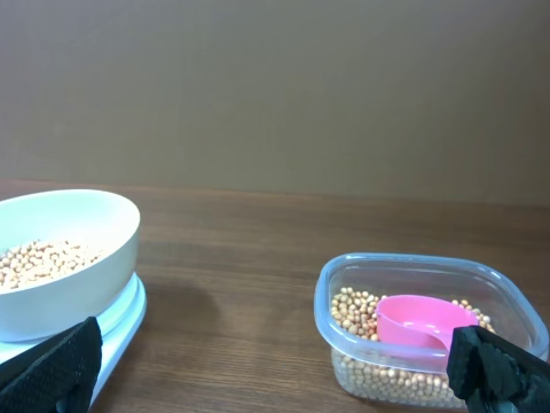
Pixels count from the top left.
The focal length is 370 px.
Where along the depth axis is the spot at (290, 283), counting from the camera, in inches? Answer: About 16.4 inches from the camera.
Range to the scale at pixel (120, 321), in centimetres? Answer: The scale at pixel (120, 321) sits about 32.3 centimetres away.
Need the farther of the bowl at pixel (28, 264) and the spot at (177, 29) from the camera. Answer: The spot at (177, 29) is further away.
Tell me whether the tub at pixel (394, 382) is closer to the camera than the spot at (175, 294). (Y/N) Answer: Y
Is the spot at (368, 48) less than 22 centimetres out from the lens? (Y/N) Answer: N
